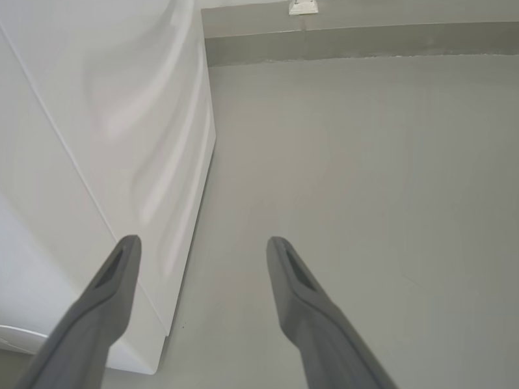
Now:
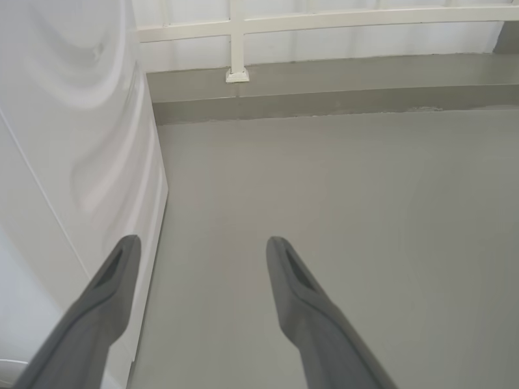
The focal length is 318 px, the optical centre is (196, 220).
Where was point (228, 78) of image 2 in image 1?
[292, 9]
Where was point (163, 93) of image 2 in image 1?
[214, 28]
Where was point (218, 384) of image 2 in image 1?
[272, 376]
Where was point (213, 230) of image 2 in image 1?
[269, 187]
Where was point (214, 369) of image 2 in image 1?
[268, 356]
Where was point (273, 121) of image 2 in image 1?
[344, 63]
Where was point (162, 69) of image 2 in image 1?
[213, 5]
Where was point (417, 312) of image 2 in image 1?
out of view
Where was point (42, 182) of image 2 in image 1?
[33, 62]
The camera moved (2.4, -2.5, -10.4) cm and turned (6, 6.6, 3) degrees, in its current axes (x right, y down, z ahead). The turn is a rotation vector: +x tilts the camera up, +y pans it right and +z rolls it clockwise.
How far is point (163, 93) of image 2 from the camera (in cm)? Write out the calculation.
Same point in image 1: (214, 28)
Lens distortion: small
With the camera's turn undone = (214, 28) rotated by (-6, -6.6, -3) degrees = (169, 71)
Shift in y = 71 - 93 = -22 px
Pixels from centre = 71 - 220 = -149 px
Depth = (focal length · move down - pixels from centre · move ahead) / shift = (318 · (-2.5) - (-149) · (-10.4)) / (-22) = (-795 - 1549.6) / (-22) = -2344.6 / (-22) = 106.6 cm
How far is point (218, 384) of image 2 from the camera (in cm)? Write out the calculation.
Same point in image 1: (272, 376)
Lens distortion: small
With the camera's turn undone = (272, 376) rotated by (-6, -6.6, -3) degrees = (247, 412)
Shift in x = 247 - 218 = 29 px
Pixels from centre = 247 - 196 = 51 px
Depth = (focal length · move right - pixels from centre · move ahead) / shift = (318 · 2.4 - 51 · (-10.4)) / 29 = (763.2 - (-530.4)) / 29 = 1293.6 / 29 = 44.6 cm
